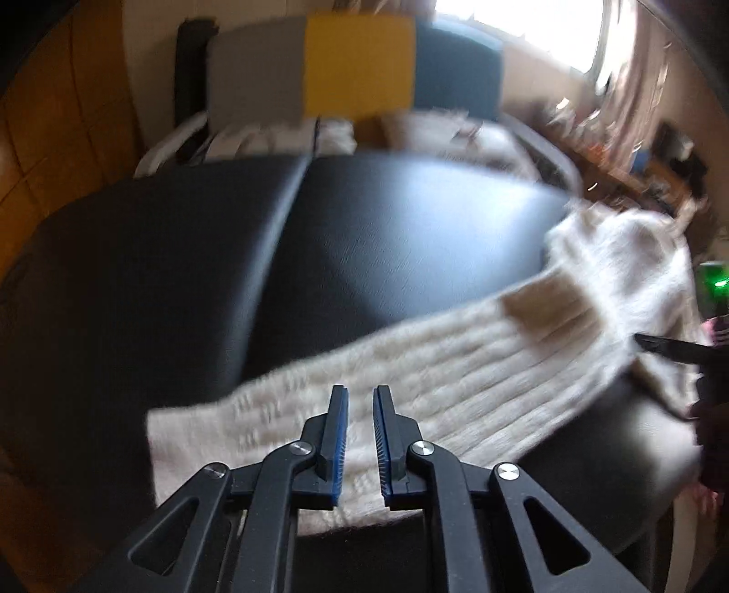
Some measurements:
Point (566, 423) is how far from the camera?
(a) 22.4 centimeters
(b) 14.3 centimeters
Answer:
(b) 14.3 centimeters
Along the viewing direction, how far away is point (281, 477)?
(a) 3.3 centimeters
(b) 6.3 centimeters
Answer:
(b) 6.3 centimeters
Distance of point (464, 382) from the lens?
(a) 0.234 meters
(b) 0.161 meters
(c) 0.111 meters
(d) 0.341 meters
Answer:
(b) 0.161 meters
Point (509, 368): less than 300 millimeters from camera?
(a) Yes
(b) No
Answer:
(a) Yes
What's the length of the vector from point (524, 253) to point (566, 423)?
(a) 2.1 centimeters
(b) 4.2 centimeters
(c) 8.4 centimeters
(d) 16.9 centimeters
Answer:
(d) 16.9 centimeters
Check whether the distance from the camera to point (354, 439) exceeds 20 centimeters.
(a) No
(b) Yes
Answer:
(a) No
